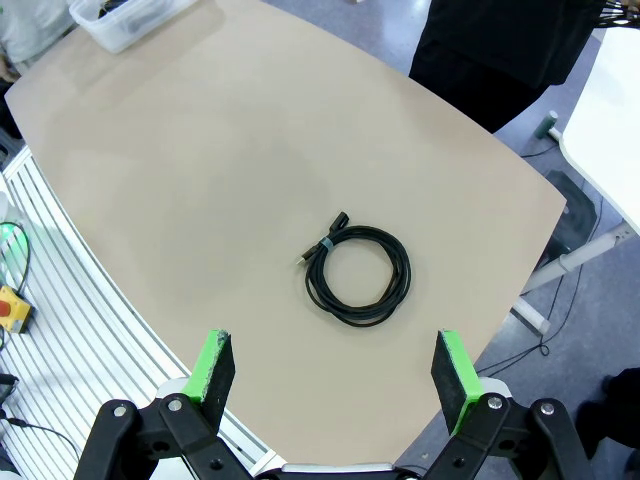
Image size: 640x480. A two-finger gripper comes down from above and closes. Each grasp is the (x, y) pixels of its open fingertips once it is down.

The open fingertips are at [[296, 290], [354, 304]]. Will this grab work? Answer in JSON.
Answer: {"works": false, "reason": "finger_hits_object"}

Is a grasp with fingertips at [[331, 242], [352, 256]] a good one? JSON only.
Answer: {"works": false, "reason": "too_narrow"}

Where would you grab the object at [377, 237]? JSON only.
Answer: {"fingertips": [[341, 258], [363, 215]]}

